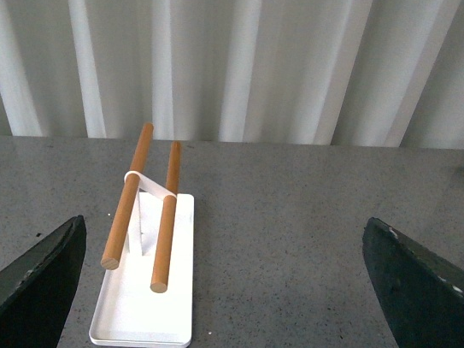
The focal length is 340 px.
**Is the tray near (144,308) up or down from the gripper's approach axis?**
Down.

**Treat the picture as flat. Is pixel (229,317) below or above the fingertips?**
Below.

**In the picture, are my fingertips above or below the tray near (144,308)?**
Above.

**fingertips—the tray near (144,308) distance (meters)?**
About 0.316 meters.

